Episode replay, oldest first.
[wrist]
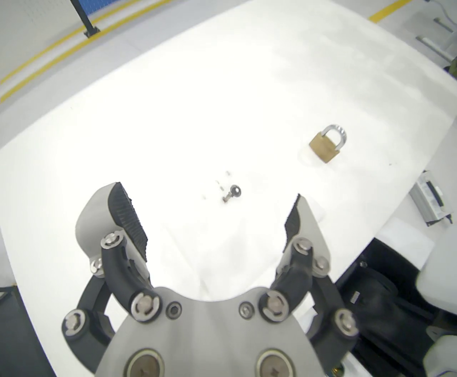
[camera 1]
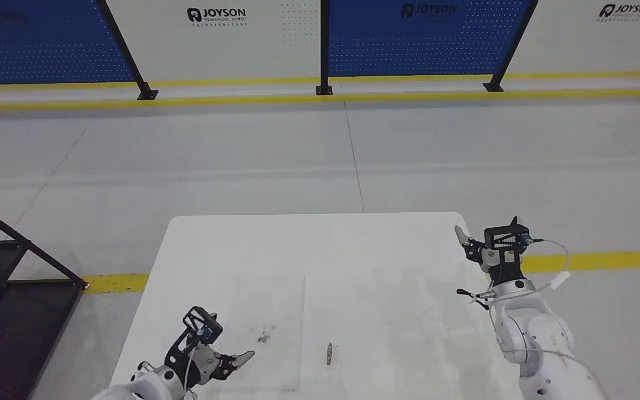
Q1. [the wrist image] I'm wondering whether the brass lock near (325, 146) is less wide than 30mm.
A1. no

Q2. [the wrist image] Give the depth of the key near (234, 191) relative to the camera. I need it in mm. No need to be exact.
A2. 272

